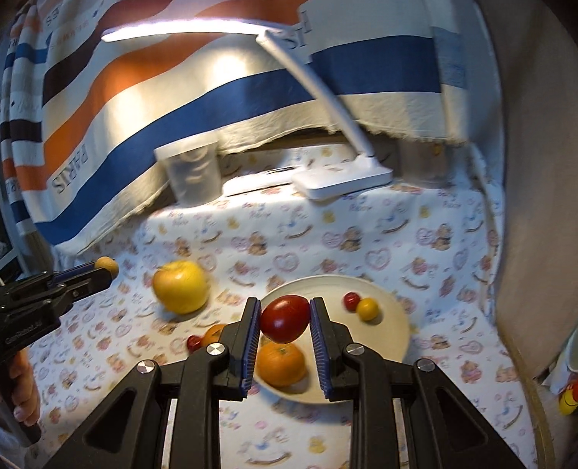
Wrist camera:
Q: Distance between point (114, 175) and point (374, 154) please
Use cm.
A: 39.5 centimetres
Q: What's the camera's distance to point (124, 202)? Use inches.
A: 12.3 inches
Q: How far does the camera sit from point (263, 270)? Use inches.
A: 13.9 inches
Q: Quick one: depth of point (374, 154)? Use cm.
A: 30.4 centimetres
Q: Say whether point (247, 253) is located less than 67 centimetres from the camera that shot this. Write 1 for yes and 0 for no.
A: 1
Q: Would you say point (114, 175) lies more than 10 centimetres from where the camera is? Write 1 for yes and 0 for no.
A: 1
